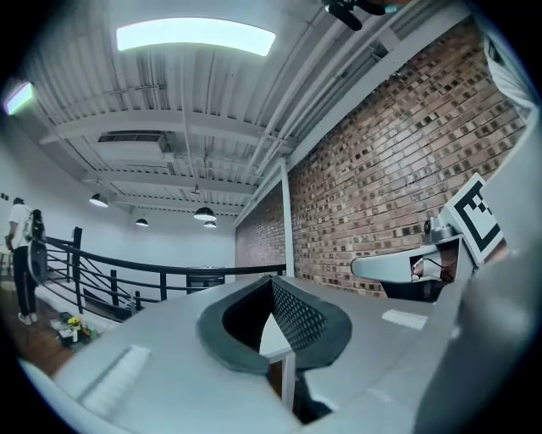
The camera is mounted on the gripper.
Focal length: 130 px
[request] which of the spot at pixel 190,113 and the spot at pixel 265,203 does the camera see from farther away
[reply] spot at pixel 265,203
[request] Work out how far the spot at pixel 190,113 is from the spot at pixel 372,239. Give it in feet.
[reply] 8.2
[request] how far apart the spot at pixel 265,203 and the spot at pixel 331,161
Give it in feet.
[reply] 6.2
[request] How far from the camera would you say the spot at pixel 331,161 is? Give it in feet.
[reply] 3.9
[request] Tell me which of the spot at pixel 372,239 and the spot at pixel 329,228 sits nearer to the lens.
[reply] spot at pixel 372,239
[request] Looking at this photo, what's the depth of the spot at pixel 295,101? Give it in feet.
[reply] 4.5
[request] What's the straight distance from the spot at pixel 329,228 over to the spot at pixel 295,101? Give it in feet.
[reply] 5.5
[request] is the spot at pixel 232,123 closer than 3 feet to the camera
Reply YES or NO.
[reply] NO.
